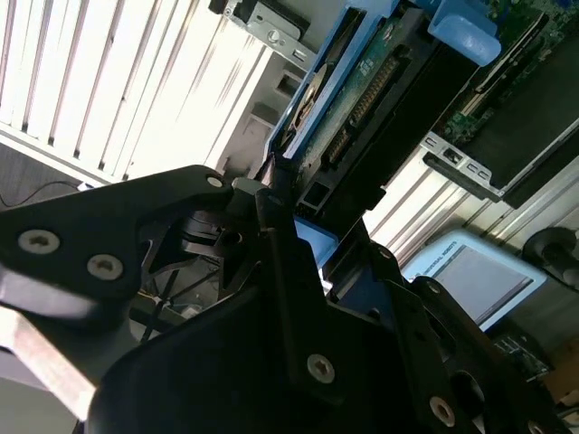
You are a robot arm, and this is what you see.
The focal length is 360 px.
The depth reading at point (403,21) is 11 cm.
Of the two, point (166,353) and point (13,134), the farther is point (13,134).
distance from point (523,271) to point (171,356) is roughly 69 cm
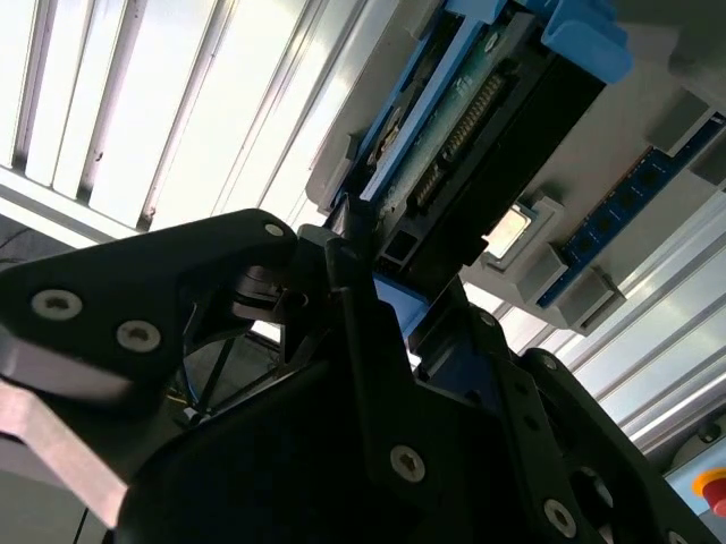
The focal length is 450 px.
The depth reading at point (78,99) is 25 cm.
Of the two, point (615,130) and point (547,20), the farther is point (615,130).
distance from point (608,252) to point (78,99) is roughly 33 cm
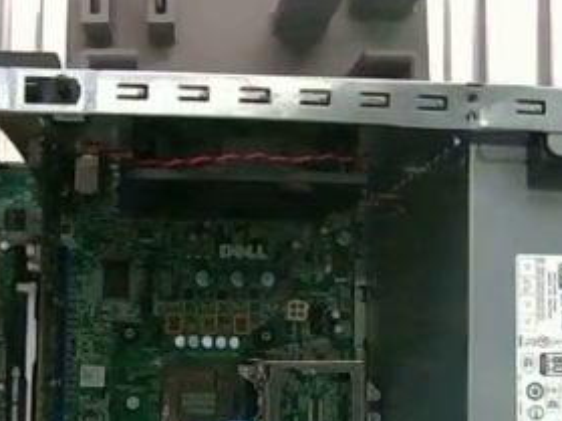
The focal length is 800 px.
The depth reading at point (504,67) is 51 cm.
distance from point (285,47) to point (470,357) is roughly 24 cm
